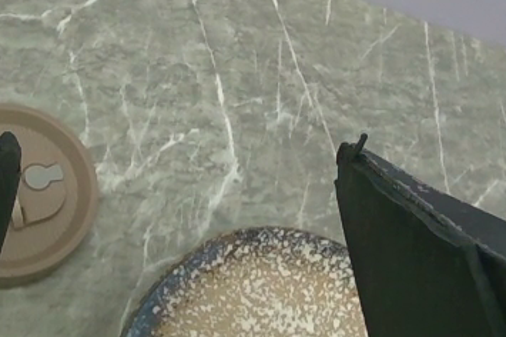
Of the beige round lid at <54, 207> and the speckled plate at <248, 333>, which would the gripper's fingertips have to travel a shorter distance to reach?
beige round lid

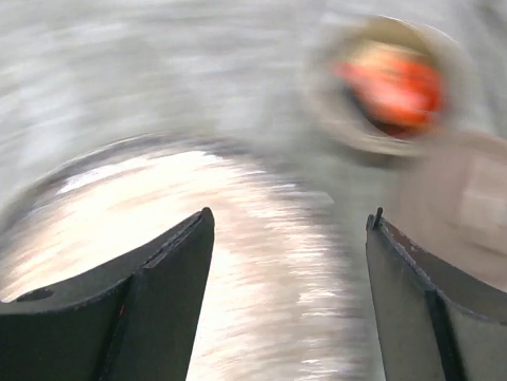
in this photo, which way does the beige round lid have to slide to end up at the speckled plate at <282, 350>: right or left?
left

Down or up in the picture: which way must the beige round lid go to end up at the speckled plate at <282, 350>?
down

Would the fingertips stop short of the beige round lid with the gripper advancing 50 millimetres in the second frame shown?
Yes.

